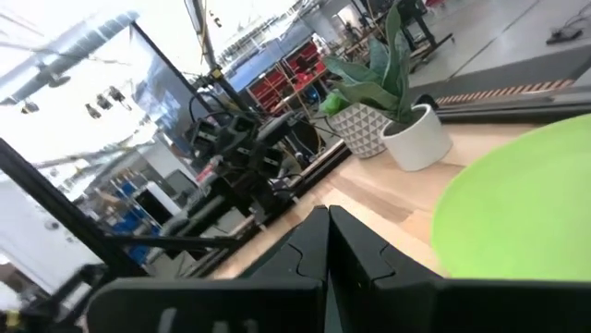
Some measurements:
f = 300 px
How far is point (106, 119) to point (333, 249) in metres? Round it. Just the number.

5.0

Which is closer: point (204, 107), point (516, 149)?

point (516, 149)

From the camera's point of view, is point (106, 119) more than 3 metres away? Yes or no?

Yes.

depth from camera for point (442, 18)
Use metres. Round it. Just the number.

5.2

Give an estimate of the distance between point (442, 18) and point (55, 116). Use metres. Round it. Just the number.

6.3

